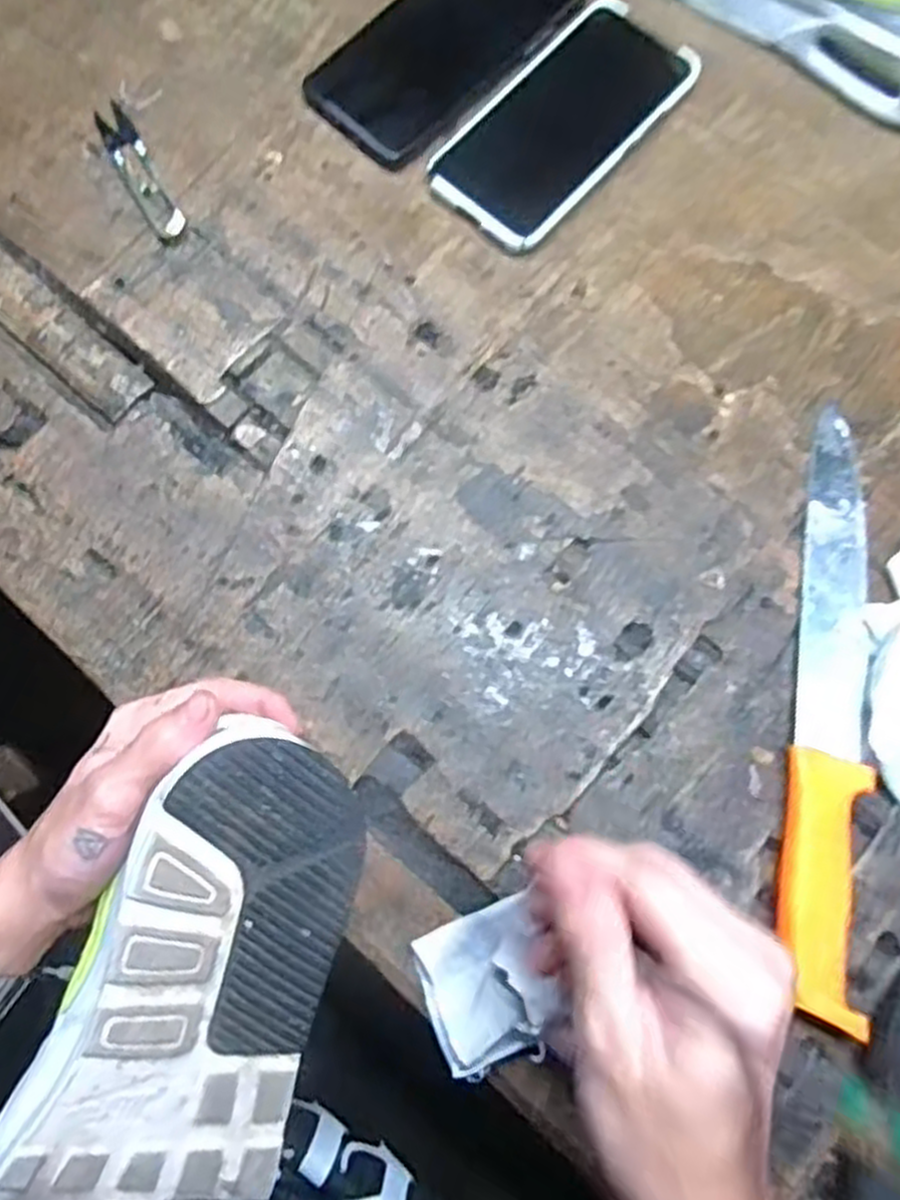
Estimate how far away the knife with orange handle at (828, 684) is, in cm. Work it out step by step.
Opposite edges: (832, 405), (820, 1022)
Real span ≈ 29.0 cm
Span in the image = √((832 - 820)² + (1022 - 405)²) = 617 px
Focal length ≈ 790 px
Depth = focal length · real span / span in the image = 790 · 29.0 / 617 = 37.1 cm
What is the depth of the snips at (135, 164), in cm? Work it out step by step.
Opposite edges: (97, 112), (171, 245)
Real span ≈ 8.6 cm
Span in the image = √((171 - 97)² + (245 - 112)²) = 152 px
Depth = focal length · real span / span in the image = 790 · 8.6 / 152 = 44.7 cm
